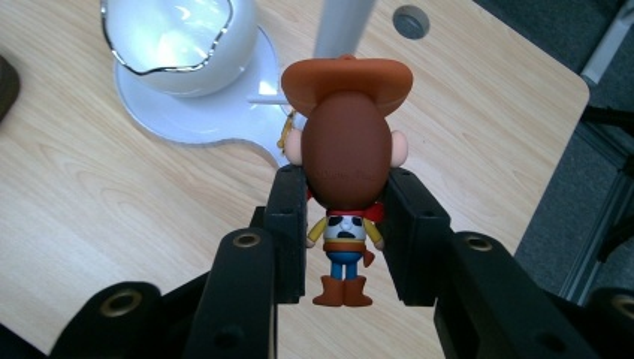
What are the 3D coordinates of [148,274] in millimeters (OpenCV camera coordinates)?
(-161, 92, 311)

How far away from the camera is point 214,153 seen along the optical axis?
0.34 metres

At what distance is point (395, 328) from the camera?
0.33m

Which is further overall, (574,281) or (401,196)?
(574,281)

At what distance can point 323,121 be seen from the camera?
0.10m

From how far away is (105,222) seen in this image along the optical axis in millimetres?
315

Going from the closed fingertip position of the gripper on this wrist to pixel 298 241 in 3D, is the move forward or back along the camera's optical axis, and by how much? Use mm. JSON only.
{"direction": "back", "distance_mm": 34}

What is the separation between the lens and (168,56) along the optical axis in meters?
0.34

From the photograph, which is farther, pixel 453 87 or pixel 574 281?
pixel 574 281

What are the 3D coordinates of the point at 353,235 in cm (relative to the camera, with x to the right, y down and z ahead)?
(1.1, 1.6, 9.3)

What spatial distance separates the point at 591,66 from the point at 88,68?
61.32 inches

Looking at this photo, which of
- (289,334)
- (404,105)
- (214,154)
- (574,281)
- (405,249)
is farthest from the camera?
(574,281)

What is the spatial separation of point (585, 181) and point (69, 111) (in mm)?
1473

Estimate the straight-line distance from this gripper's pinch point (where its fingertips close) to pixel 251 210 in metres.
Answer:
0.24

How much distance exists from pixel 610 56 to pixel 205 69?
158.1 centimetres

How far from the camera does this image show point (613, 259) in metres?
1.12

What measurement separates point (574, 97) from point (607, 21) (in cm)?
129.6

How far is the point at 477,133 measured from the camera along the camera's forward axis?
1.286 ft

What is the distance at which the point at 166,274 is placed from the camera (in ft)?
1.03

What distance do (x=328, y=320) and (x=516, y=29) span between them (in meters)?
1.36

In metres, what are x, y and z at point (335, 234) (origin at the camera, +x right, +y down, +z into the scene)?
(0.005, 0.016, 0.093)

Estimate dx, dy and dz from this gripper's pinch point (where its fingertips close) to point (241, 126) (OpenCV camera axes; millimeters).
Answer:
(-87, -61, 226)

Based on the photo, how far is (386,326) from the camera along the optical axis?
333 millimetres

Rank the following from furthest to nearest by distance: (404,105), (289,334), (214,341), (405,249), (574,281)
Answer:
(574,281), (404,105), (289,334), (405,249), (214,341)

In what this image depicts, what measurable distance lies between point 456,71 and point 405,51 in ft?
0.23

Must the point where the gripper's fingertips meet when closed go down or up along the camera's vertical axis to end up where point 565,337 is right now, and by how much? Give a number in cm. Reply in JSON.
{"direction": "down", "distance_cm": 1.7}

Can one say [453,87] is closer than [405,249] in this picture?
No
